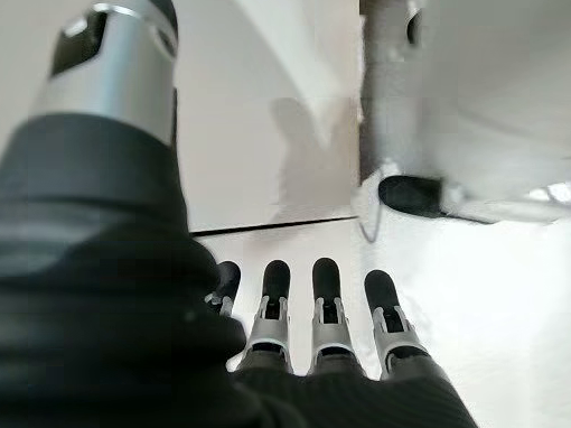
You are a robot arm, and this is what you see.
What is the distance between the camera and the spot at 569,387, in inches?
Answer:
Approximately 20.1in.
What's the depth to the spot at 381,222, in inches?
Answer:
The spot at 381,222 sits about 22.2in away.
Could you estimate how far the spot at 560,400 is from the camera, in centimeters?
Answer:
Approximately 51.5cm.
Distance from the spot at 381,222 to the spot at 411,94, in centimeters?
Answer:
About 20.2cm, straight-line.
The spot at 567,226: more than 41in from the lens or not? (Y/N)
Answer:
N
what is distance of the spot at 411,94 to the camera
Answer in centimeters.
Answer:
It's roughly 53.0cm from the lens.
